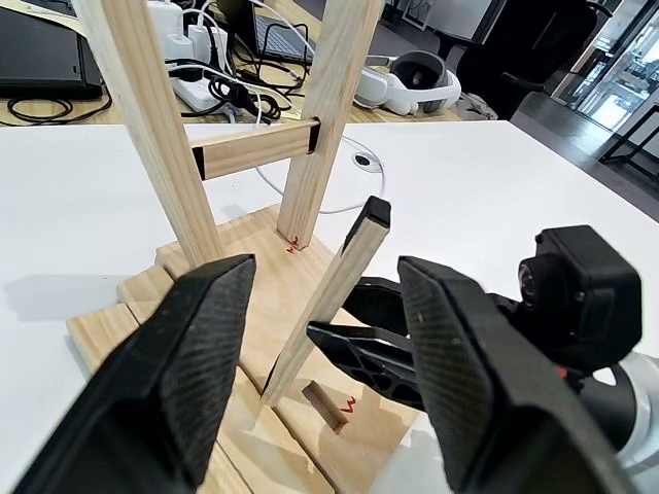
Query: what is distance of point x=268, y=154 to the camera
Measure in inches. Format: JSON
Result: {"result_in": 9.2}
Query: Along the viewing direction, how far away is point x=244, y=384? Measure in inches. Format: JSON
Result: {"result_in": 8.7}
Query: Tell me: point x=375, y=322 or point x=238, y=224, which is nearer the camera? Format: JSON
Result: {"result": "point x=375, y=322"}
Query: How far does the camera sit from point x=184, y=191? Measure in inches. Format: JSON
Result: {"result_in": 7.0}
Query: What's the distance from my viewpoint to point x=229, y=234? Measure in inches. Format: JSON
Result: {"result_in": 12.1}
Query: From this vantage point, how far off is point x=386, y=186? Measure in inches. Format: JSON
Result: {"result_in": 19.8}
